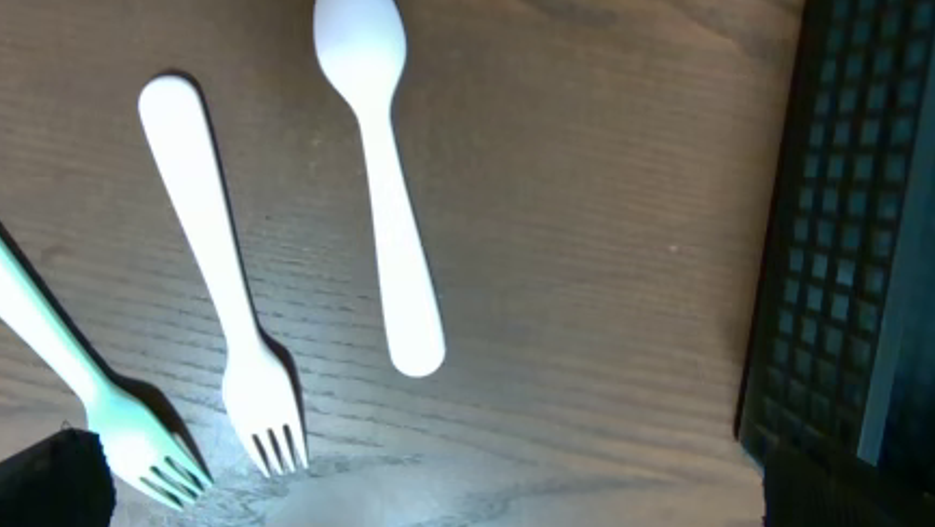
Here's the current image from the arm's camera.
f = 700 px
<question>Viewing this photo upside down, on which side of the white fork @ (217, 264) does the mint-green fork @ (33, 329) appear: right or left? Answer in JSON.</question>
<answer>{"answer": "right"}</answer>
<question>Moving the mint-green fork @ (33, 329) only sideways to close the gap with the white fork @ (217, 264), does it go left or right? Answer in JSON.</question>
<answer>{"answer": "right"}</answer>
